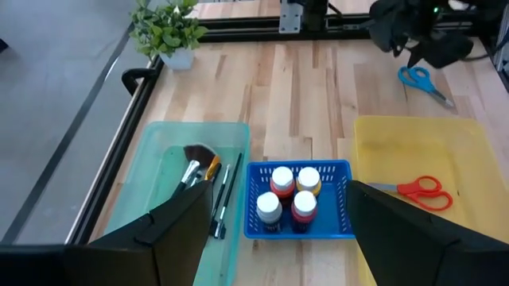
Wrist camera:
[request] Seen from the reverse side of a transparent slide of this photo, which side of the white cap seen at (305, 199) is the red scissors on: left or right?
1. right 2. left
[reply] 2. left
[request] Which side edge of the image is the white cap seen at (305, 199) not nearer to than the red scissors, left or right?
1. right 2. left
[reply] 1. right
